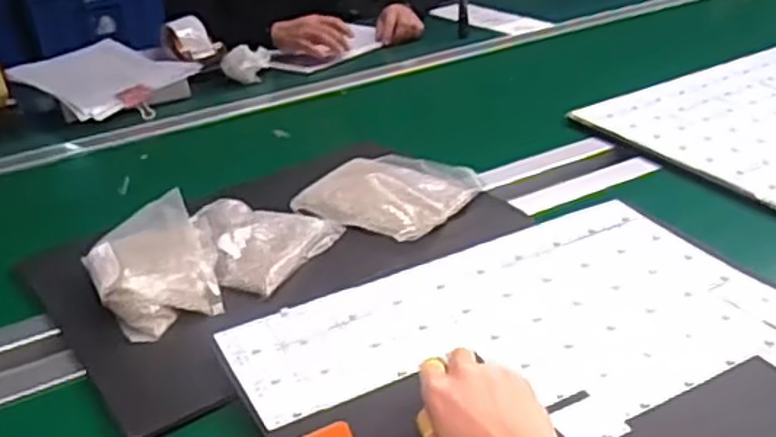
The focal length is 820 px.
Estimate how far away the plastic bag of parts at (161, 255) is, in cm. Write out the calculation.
Edges: (151, 202), (220, 314)
Physical size ≈ 13.3 cm
Size in the image = √((220 − 151)² + (314 − 202)²) = 132 px
Depth = focal length × physical size ÷ size in the image = 820 × 13.3 ÷ 132 = 82.6 cm
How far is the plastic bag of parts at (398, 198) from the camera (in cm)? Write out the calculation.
Edges: (290, 208), (482, 184)
Physical size ≈ 22.7 cm
Size in the image = √((482 − 290)² + (208 − 184)²) = 193 px
Depth = focal length × physical size ÷ size in the image = 820 × 22.7 ÷ 193 = 96.4 cm
